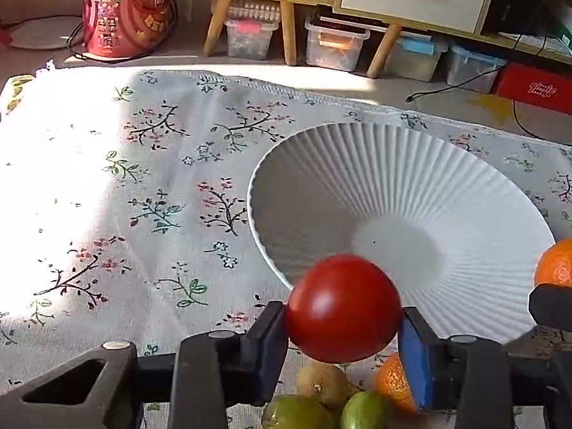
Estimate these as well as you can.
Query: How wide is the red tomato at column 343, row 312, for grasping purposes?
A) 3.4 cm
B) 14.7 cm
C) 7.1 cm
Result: A) 3.4 cm
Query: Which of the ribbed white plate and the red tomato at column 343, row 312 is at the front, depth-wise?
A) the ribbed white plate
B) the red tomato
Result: B) the red tomato
